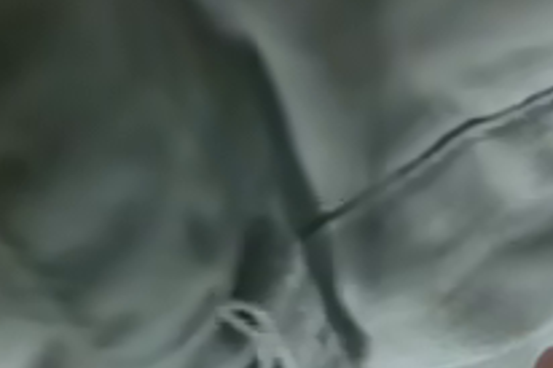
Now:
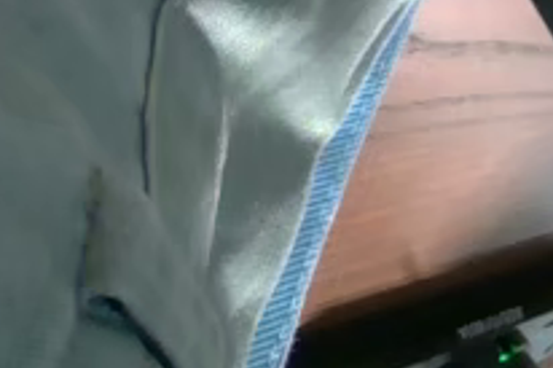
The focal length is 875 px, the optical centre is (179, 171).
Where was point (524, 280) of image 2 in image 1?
out of view
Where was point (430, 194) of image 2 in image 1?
out of view
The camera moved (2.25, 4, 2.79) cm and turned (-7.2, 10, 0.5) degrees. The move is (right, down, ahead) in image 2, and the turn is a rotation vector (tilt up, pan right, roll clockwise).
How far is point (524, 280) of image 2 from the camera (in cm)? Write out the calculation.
Match in image 1: out of view, so can't triangulate
Estimated depth ≈ 41.1 cm
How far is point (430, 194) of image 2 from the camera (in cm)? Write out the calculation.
Match in image 1: out of view, so can't triangulate
Estimated depth ≈ 30.8 cm
